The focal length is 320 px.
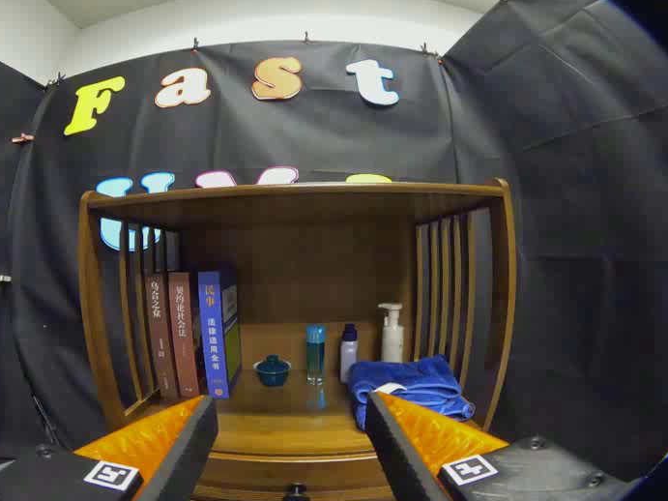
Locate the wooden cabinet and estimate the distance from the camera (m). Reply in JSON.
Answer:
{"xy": [299, 311], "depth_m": 0.720}

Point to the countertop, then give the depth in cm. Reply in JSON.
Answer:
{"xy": [283, 403], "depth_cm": 49.2}

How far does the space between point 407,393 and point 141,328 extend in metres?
0.447

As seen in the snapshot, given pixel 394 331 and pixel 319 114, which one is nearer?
pixel 394 331

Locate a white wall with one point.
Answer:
[283, 16]

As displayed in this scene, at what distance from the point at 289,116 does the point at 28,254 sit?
4.010 feet

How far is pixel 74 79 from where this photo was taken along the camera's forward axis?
35.84 inches

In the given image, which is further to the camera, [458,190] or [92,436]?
[92,436]

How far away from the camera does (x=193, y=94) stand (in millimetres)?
1045

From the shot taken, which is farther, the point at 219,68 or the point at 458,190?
the point at 219,68

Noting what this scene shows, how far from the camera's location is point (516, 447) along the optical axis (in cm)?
6.6

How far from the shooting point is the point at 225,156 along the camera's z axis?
103.7 centimetres

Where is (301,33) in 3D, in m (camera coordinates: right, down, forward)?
(-0.109, -1.257, 1.223)

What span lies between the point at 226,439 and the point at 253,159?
3.227ft

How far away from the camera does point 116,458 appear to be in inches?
2.36

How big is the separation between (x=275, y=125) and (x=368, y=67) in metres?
0.584

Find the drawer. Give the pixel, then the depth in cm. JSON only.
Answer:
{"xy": [294, 476], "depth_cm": 30.5}

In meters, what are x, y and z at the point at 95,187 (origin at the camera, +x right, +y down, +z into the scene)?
(-0.882, -0.293, 0.922)

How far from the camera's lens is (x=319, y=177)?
42.69 inches

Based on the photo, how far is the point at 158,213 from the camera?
0.412 meters

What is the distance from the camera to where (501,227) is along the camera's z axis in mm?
384
